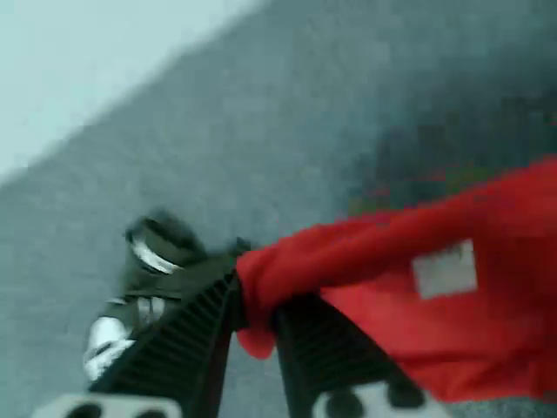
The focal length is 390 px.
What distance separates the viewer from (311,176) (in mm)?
344

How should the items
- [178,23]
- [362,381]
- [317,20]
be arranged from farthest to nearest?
[178,23], [317,20], [362,381]

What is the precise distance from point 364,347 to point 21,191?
52.2 centimetres

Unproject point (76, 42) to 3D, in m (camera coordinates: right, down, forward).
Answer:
(-0.208, -0.173, 0.407)

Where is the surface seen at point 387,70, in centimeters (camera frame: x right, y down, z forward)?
(9.6, -12.1, 34.3)

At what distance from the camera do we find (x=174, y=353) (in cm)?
9.1

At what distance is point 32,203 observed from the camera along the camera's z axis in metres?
0.47

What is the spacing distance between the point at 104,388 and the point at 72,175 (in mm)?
438

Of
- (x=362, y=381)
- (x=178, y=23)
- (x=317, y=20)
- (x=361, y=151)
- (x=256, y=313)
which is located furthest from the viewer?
(x=178, y=23)

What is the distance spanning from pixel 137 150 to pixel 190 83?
0.09 meters

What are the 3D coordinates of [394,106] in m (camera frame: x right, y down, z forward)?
(0.099, -0.087, 0.332)

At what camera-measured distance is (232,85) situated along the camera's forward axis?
403 millimetres

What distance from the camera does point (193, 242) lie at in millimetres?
374

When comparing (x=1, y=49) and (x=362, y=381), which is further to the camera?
(x=1, y=49)

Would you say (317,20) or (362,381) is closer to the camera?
(362,381)

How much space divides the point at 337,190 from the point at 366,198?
0.03 metres

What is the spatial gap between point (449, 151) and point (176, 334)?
0.895 feet

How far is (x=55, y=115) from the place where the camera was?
46.0 cm

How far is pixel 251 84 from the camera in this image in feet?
1.29

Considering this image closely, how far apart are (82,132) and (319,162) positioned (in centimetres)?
30.2

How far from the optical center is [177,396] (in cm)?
7.9

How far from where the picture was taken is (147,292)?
0.34 metres

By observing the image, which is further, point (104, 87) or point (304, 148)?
point (104, 87)
